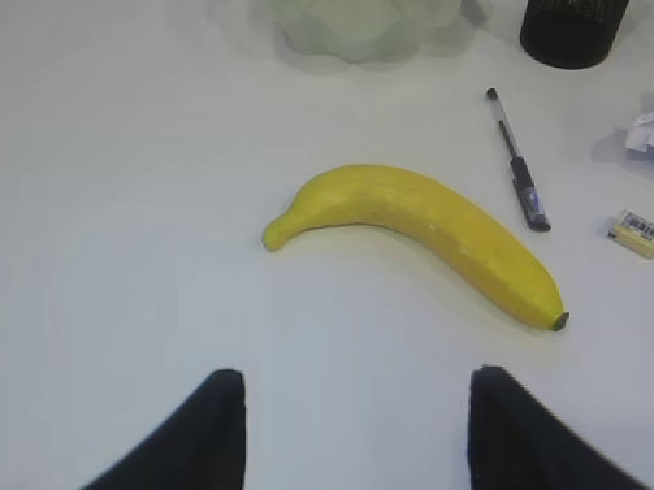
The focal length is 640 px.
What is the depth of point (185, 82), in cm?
53.8
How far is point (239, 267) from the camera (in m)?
0.421
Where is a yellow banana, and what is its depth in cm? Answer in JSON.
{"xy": [429, 228], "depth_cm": 40.8}
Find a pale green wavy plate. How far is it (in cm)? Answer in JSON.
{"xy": [351, 8], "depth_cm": 60.4}
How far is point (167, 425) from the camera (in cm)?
9.5
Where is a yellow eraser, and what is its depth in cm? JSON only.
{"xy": [640, 233], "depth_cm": 42.8}
